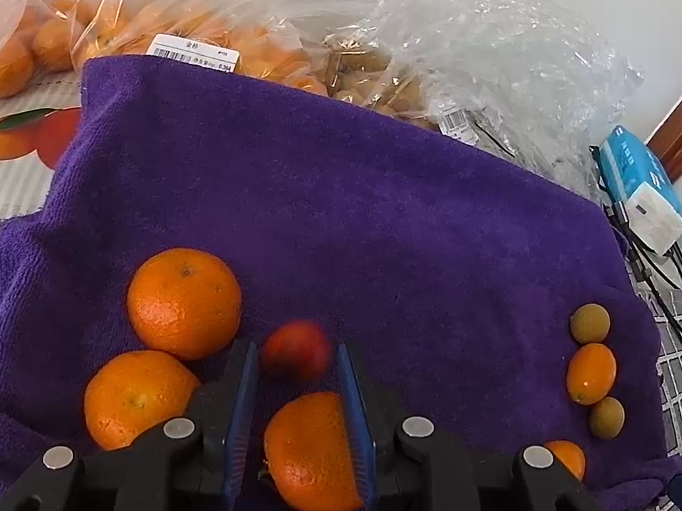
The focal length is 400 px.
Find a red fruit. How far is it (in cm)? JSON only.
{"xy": [283, 354], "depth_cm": 14.0}
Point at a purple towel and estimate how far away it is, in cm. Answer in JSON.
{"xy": [424, 248], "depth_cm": 20.8}
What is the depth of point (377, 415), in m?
0.08
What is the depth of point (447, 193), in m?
0.23
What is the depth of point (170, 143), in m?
0.18
